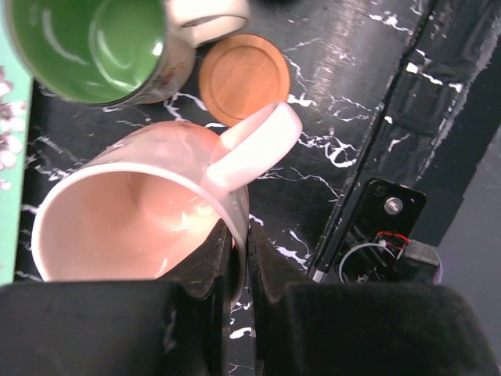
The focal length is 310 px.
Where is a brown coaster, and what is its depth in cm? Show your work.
Position in the image: (244, 76)
Edge pixels: (200, 95), (283, 56)
Span in the image = sqrt((283 - 200)^2 + (95 - 56)^2) = 92 px
Real span ≈ 8.8 cm
Distance from the camera = focal length * real span / span in the image = 310 * 8.8 / 92 = 29.7 cm
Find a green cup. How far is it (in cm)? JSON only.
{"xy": [112, 54], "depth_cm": 27.5}
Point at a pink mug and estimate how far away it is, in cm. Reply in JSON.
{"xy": [129, 215], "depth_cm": 18.3}
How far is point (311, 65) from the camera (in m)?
0.30
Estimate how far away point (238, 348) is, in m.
0.41
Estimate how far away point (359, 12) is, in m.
0.29
